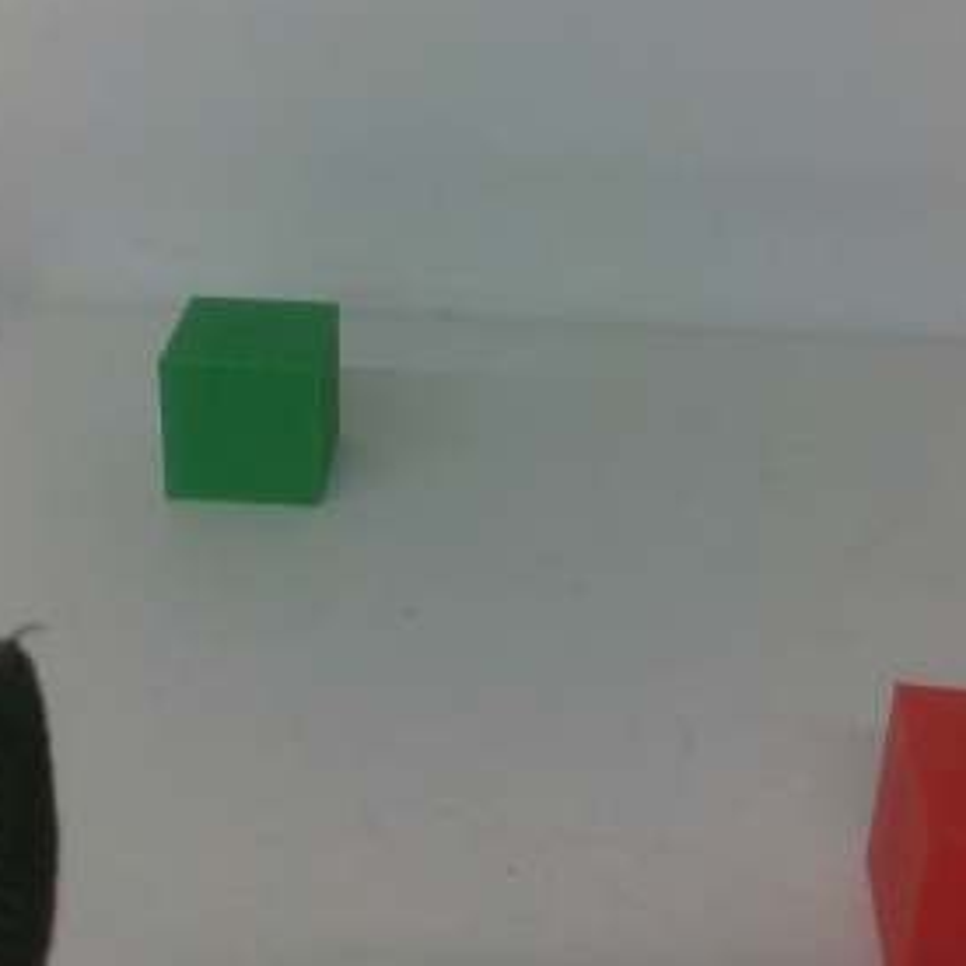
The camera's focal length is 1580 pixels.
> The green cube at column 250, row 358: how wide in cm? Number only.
5.6
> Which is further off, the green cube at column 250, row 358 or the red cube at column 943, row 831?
green cube
